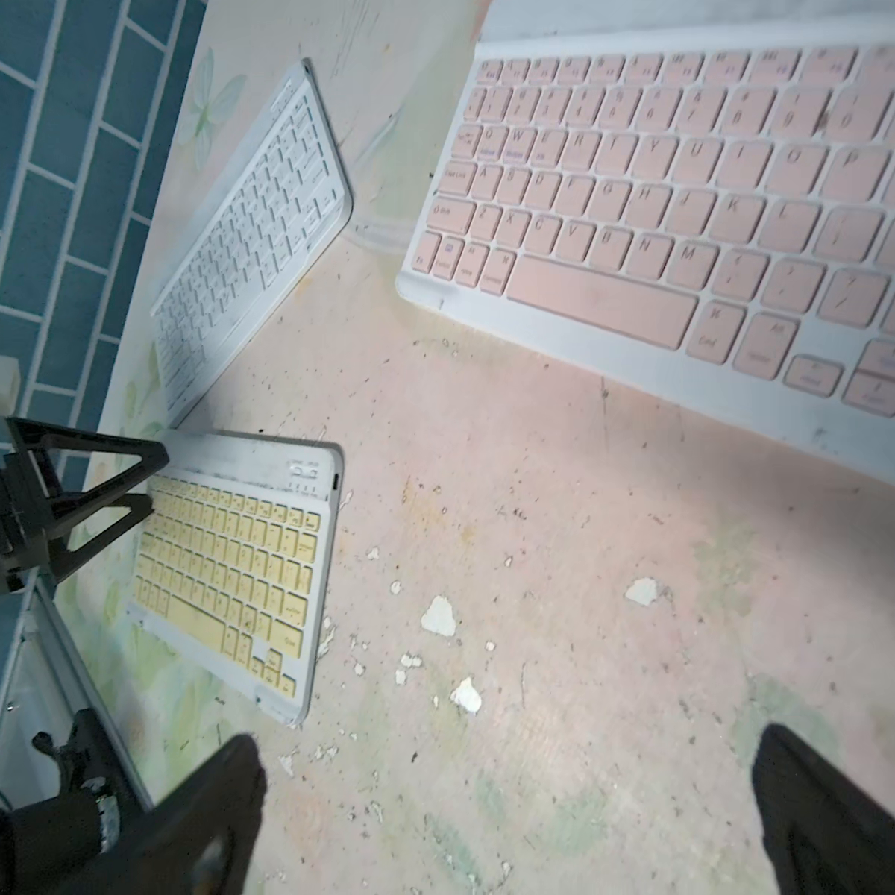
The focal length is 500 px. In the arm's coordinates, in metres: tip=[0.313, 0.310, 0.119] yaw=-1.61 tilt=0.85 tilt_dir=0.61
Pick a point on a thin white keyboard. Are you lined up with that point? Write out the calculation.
Thin white keyboard: pixel (283, 212)
Going straight down, the gripper lands at: (665, 664)
Error right in the picture: about -0.254 m
Error up in the picture: about 0.261 m
Picture right, in the arm's axes = (cos(yaw), sin(yaw)) = (cos(-1.61), sin(-1.61)) = (-0.039, -0.999)
Picture up, in the arm's axes = (-sin(yaw), cos(yaw)) = (0.999, -0.039)
Move = error right * picture right + error up * picture up = -0.254 * (-0.039, -0.999) + 0.261 * (0.999, -0.039) = (0.271, 0.244) m
New position = tip + move = (0.313, 0.310) + (0.271, 0.244) = (0.584, 0.554) m
Length of the move = sqrt(0.271^2 + 0.244^2) = 0.365 m
Lined up (within 0.02 m)? 0.365 >= 0.02, so no
